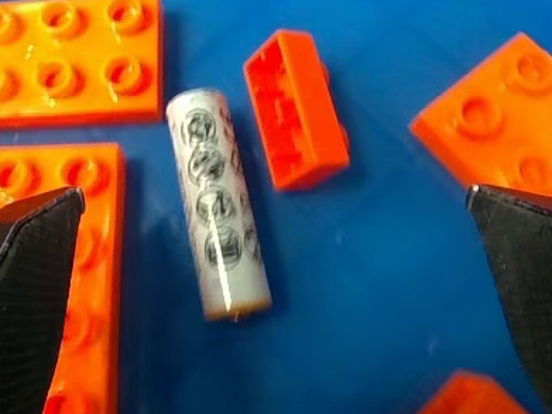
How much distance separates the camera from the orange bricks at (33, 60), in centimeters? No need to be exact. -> 13 centimeters
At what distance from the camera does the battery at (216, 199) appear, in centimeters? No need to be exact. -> 11 centimeters
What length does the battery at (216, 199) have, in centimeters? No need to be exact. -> 5 centimeters
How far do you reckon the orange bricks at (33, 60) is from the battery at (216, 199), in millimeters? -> 55 millimeters
